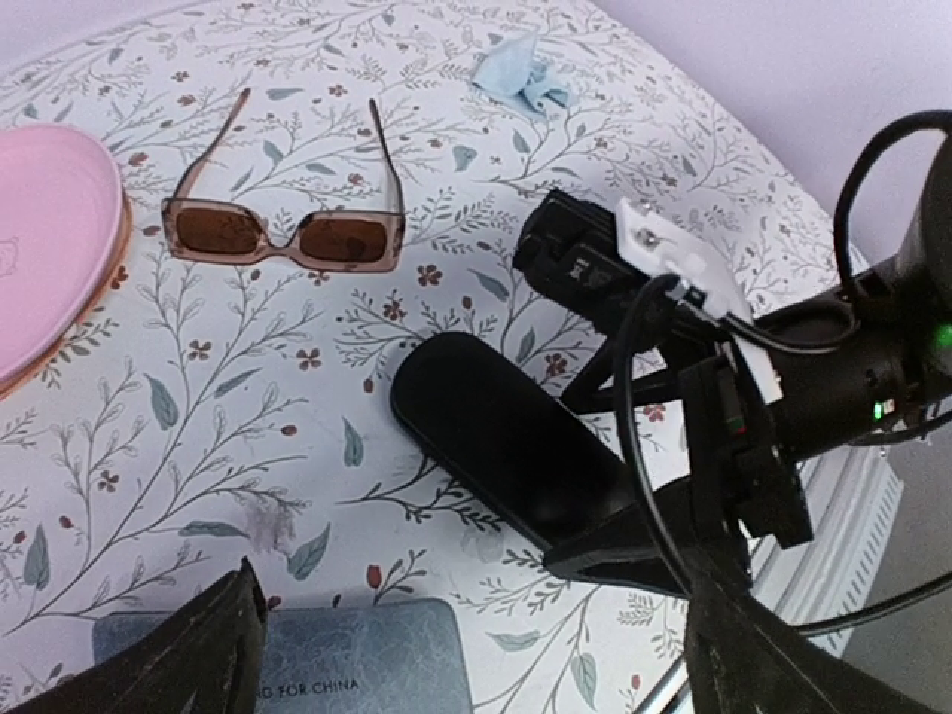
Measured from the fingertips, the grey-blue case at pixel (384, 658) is 11.8cm away.
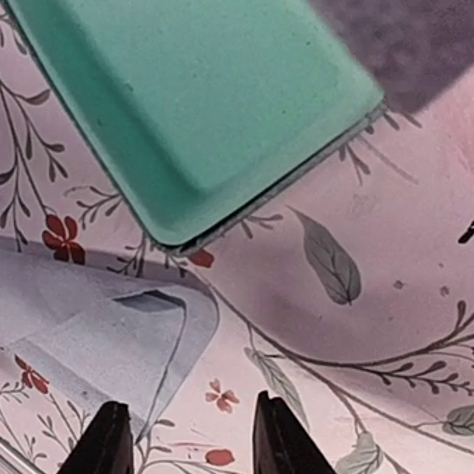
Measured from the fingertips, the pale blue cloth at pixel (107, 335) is 6.0cm away.
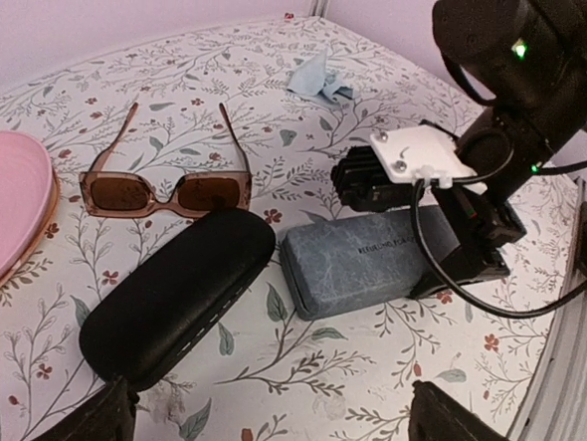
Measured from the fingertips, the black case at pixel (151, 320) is 11.9cm away.
